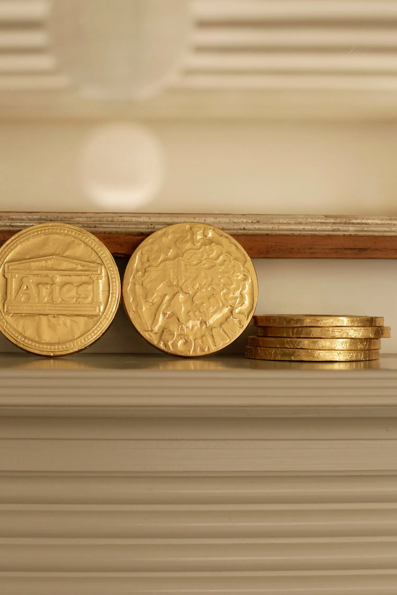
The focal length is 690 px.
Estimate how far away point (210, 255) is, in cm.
21.2
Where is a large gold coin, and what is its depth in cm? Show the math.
Location: (190, 290)
Endpoints: (123, 278), (256, 300)
Apparent span = sqrt((256 - 123)**2 + (300 - 278)**2) = 135 px
Physical span ~ 4.1 cm
Depth = focal length * physical span / apparent span = 690 * 4.1 / 135 = 21.0 cm
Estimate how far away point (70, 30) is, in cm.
19.1
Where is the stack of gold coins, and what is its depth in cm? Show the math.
Location: (316, 338)
Endpoints: (249, 339), (389, 335)
Apparent span = sqrt((389 - 249)**2 + (339 - 335)**2) = 140 px
Physical span ~ 3.9 cm
Depth = focal length * physical span / apparent span = 690 * 3.9 / 140 = 19.2 cm
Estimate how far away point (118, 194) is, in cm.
23.0
